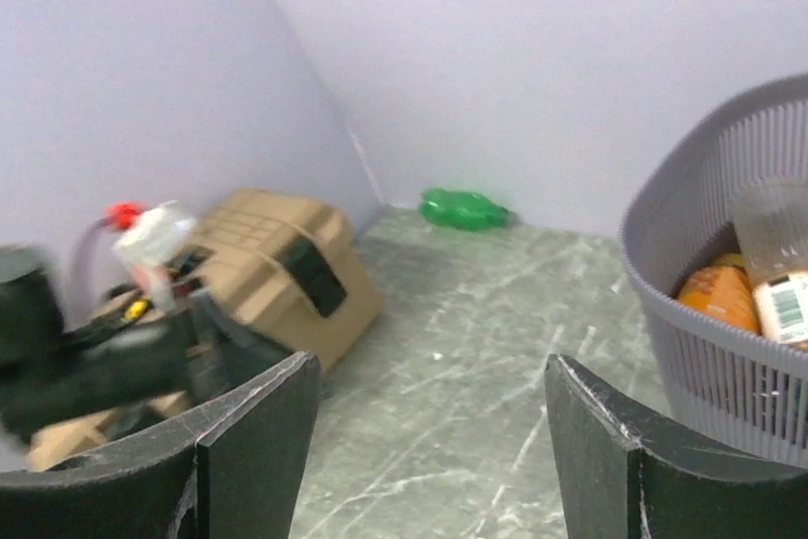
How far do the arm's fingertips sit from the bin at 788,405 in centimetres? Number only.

23.1

